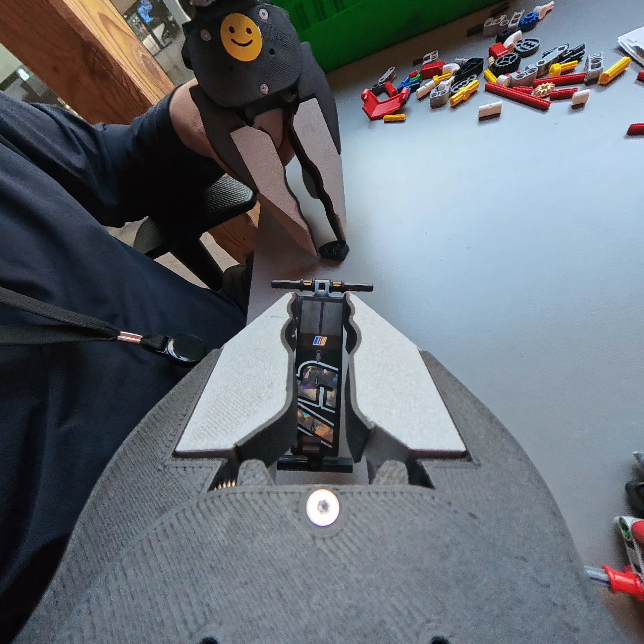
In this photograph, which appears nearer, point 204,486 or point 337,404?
point 204,486

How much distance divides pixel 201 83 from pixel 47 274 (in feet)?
0.600

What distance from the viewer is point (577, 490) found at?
0.379 feet

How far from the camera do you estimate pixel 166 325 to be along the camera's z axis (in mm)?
265

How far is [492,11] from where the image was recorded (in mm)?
271

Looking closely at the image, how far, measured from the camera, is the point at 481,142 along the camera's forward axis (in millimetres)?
215

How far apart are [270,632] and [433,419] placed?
2.07 inches

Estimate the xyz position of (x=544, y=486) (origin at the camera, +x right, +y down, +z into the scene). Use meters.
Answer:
(0.047, 0.035, 0.057)

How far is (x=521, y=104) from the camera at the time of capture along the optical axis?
21.4cm

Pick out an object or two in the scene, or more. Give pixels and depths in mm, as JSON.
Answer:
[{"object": "long black printed panel", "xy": [319, 376], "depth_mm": 135}]

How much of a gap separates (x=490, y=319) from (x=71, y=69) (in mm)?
948

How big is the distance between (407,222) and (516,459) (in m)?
0.188

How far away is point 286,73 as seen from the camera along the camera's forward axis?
0.182 meters

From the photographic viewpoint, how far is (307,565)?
4.3 cm

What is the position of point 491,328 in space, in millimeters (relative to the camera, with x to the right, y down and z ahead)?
(98, 4, 156)

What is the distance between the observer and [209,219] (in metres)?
0.370

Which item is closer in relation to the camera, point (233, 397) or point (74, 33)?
point (233, 397)

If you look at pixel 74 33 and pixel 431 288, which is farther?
pixel 74 33
